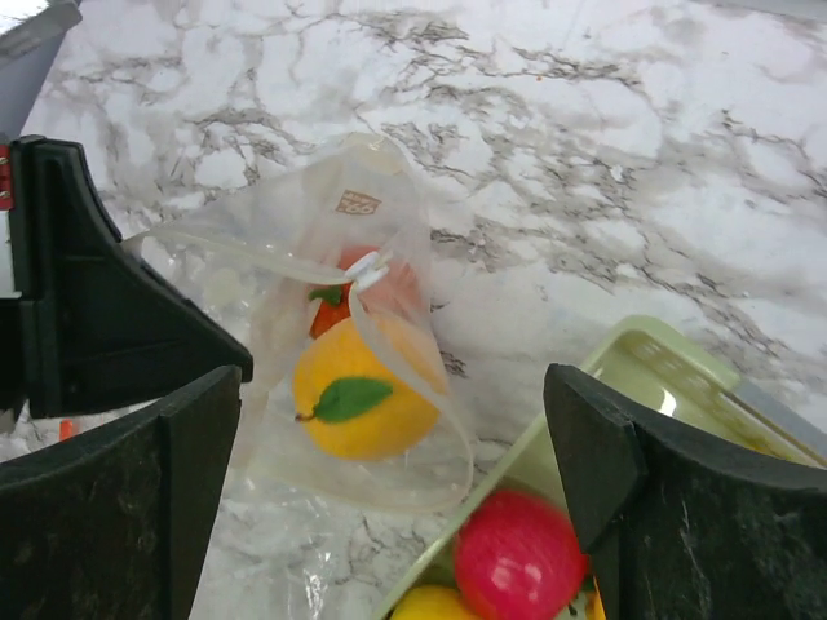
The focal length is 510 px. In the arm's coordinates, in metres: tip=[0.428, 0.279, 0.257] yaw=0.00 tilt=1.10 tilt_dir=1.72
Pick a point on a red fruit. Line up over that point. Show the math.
Red fruit: at (521, 565)
Where the gripper would land: (491, 398)
Offset right in the image: about 0.023 m
Offset up in the image: about -0.093 m
Image right, in the arm's axes = (cos(yaw), sin(yaw)) = (cos(0.00), sin(0.00)) = (1.000, 0.000)
Image up, in the arm's axes = (-sin(yaw), cos(yaw)) = (0.000, 1.000)
Move = offset right * image right + offset up * image up = 0.023 * (1.000, 0.000) + (-0.093) * (0.000, 1.000) = (0.023, -0.093) m
New position = tip + move = (0.428, 0.279) + (0.023, -0.093) = (0.451, 0.186) m
Length of the move = sqrt(0.023^2 + (-0.093)^2) = 0.096 m
Lined up before moving (within 0.02 m)? 0.096 >= 0.02, so no
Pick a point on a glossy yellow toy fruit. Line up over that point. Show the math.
Glossy yellow toy fruit: at (359, 413)
Where the gripper would land: (491, 398)
Offset right in the image: about -0.047 m
Offset up in the image: about -0.011 m
Image right, in the arm's axes = (cos(yaw), sin(yaw)) = (cos(0.00), sin(0.00)) = (1.000, 0.000)
Image up, in the arm's axes = (-sin(yaw), cos(yaw)) = (0.000, 1.000)
Move = offset right * image right + offset up * image up = -0.047 * (1.000, 0.000) + (-0.011) * (0.000, 1.000) = (-0.047, -0.011) m
New position = tip + move = (0.428, 0.279) + (-0.047, -0.011) = (0.381, 0.268) m
Length of the move = sqrt((-0.047)^2 + (-0.011)^2) = 0.048 m
Lined up before moving (within 0.02 m)? 0.048 >= 0.02, so no
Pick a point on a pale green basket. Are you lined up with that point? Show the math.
Pale green basket: at (667, 371)
Where the gripper would land: (491, 398)
Offset right in the image: about 0.114 m
Offset up in the image: about 0.014 m
Image right, in the arm's axes = (cos(yaw), sin(yaw)) = (cos(0.00), sin(0.00)) = (1.000, 0.000)
Image up, in the arm's axes = (-sin(yaw), cos(yaw)) = (0.000, 1.000)
Move = offset right * image right + offset up * image up = 0.114 * (1.000, 0.000) + 0.014 * (0.000, 1.000) = (0.114, 0.014) m
New position = tip + move = (0.428, 0.279) + (0.114, 0.014) = (0.542, 0.293) m
Length of the move = sqrt(0.114^2 + 0.014^2) = 0.115 m
Lined up (within 0.02 m)? 0.115 >= 0.02, so no
